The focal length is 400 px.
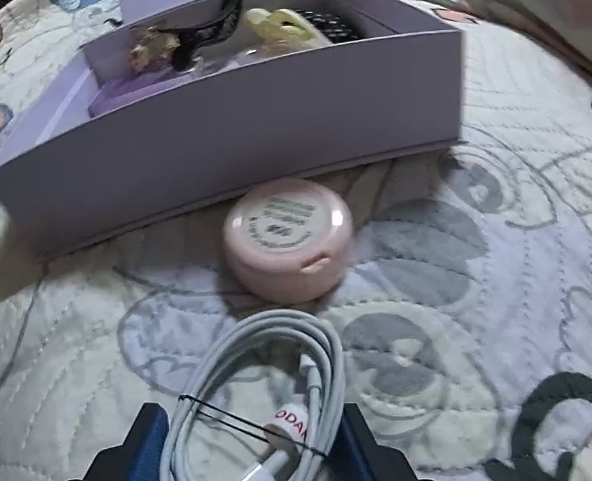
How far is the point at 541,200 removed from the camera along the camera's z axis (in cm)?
17.5

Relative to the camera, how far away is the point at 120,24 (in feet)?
1.57

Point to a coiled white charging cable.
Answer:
(259,428)

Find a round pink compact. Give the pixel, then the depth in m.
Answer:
(289, 238), 0.146 m

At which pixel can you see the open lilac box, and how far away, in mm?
[232,134], 160 mm

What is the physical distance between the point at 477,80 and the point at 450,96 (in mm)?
107

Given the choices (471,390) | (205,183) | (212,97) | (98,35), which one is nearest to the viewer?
(471,390)

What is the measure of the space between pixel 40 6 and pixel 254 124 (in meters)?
0.75

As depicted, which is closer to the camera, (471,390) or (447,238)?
(471,390)

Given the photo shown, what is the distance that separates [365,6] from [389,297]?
0.21 metres

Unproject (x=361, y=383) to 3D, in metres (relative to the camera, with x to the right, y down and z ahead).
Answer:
(0.022, 0.044, 0.121)

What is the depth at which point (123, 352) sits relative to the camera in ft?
0.45

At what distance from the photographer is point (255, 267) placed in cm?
14.2

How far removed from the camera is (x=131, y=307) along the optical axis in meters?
0.15

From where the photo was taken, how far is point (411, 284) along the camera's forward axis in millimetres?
146

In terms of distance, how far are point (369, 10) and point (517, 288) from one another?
20.0 cm

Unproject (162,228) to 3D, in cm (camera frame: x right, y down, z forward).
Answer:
(-6.1, -0.7, 17.8)

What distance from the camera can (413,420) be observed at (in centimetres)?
11.1

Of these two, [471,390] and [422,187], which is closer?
[471,390]

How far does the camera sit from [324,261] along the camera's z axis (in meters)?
0.14
